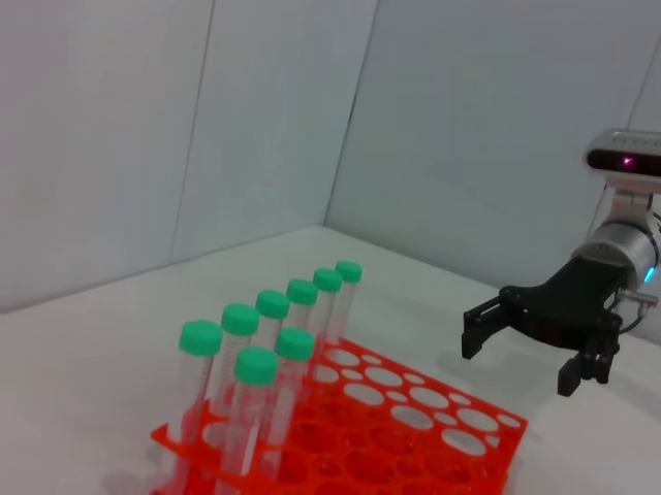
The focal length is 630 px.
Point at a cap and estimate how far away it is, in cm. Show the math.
Pixel: (255, 368)
Opposite edges: (237, 363), (276, 368)
Span in the image = sqrt((276 - 237)^2 + (368 - 363)^2) = 39 px
Real span: about 1.9 cm
Depth = focal length * real span / span in the image = 630 * 1.9 / 39 = 30.7 cm
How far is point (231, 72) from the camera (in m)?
0.682
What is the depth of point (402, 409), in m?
0.439
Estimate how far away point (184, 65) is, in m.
0.612
